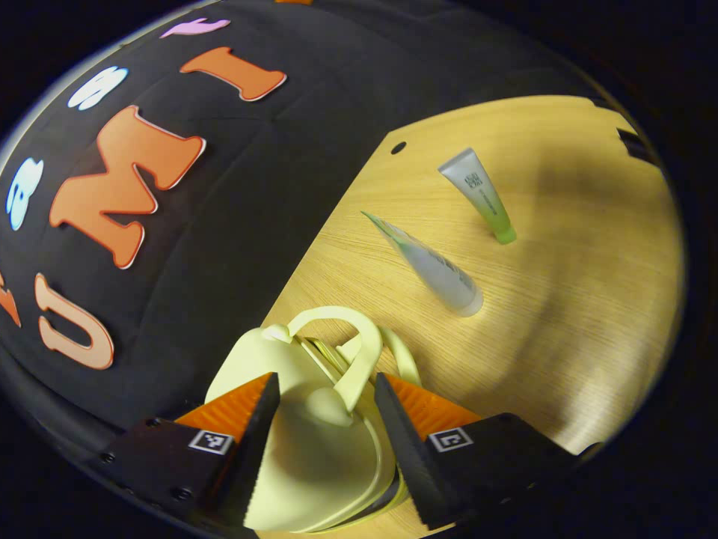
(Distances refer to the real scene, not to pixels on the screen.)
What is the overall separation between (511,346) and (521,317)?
3.5 centimetres

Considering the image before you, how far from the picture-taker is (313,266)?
1.902 feet

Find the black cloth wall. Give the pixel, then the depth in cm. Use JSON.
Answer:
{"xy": [235, 224], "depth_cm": 49.6}

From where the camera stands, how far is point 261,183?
490 mm

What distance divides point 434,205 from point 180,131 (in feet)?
1.86

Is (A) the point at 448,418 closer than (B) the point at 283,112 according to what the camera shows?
Yes

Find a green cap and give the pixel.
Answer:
(505, 236)

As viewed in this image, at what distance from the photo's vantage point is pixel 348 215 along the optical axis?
0.58 m

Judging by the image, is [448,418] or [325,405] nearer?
[448,418]

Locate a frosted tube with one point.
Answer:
[434,266]

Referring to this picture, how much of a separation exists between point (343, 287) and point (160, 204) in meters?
0.46

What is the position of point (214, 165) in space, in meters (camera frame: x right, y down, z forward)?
(-0.312, -0.270, 0.408)

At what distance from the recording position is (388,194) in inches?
19.93

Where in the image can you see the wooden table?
(580, 299)

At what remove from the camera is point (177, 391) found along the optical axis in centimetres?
48.3

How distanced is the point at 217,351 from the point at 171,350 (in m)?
0.14

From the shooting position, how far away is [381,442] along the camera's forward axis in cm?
10.9

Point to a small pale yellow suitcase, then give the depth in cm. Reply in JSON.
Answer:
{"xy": [310, 442], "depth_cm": 9.6}

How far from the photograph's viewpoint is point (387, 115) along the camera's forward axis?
60.2cm

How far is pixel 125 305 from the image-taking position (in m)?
0.36

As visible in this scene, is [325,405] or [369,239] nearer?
[325,405]

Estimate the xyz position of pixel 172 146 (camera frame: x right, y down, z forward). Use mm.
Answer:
(-394, -317, 329)
